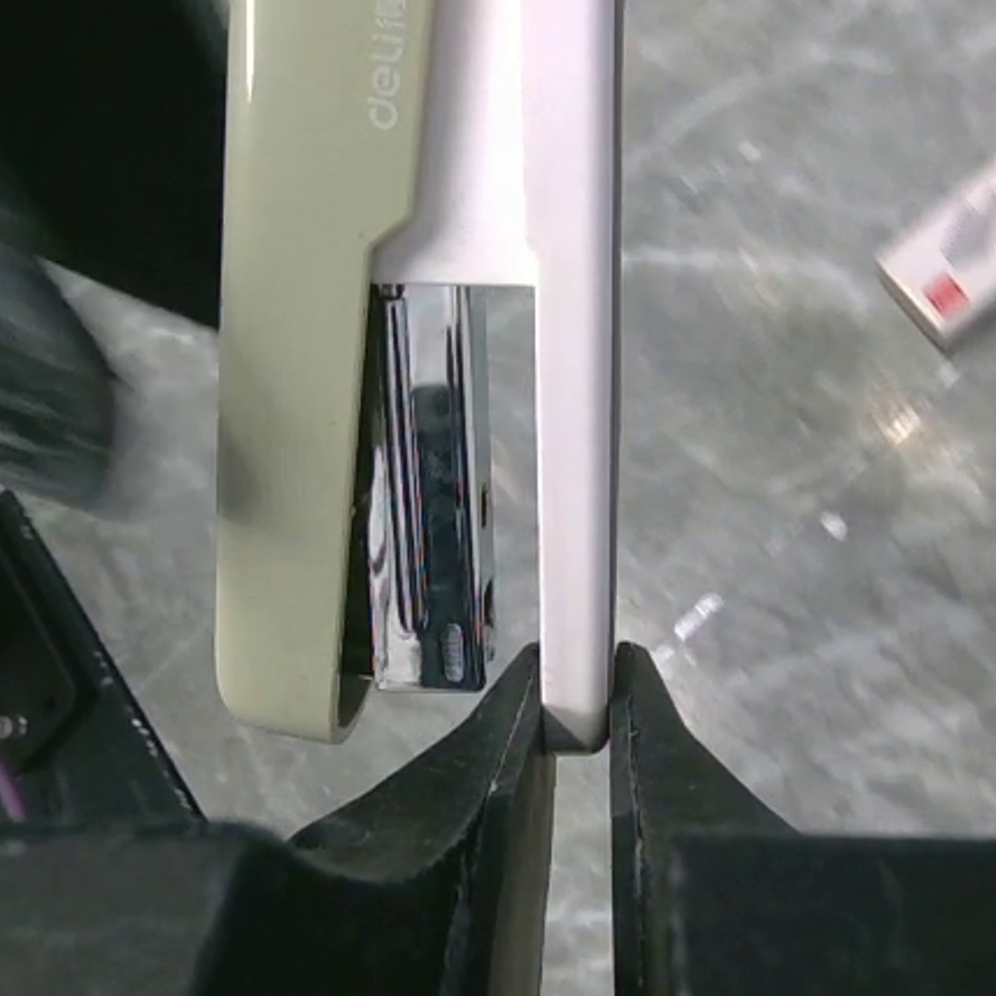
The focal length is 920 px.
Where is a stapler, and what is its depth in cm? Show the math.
Location: (422, 161)
Opposite edges: (221, 372), (614, 376)
Apparent span = √((614 − 221)² + (376 − 372)²) = 393 px
Real span ≈ 4.3 cm
Distance = focal length × real span / apparent span = 920 × 4.3 / 393 = 10.1 cm
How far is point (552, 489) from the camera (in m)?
0.11
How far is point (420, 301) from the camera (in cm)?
10.2
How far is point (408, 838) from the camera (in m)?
0.07
